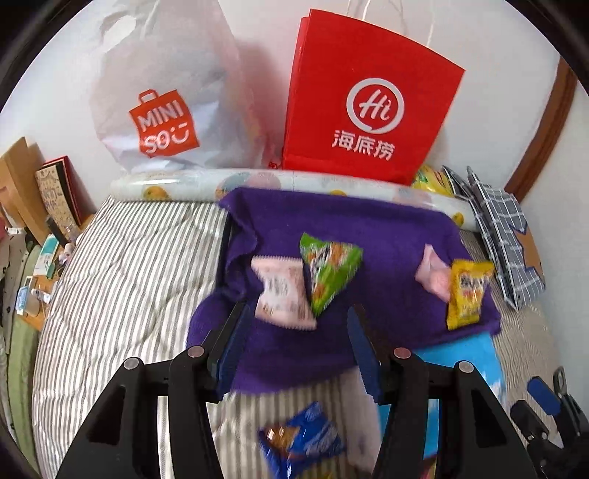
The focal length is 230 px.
[INFO] the spot at pixel <185, 256> range from camera: 233 mm.
[INFO] the spot at pixel <225, 296> range from camera: 173 mm.
[INFO] the spot at pixel <251, 277> range from camera: 226 mm.
[INFO] the spot at pixel <269, 132> range from camera: 377 mm.
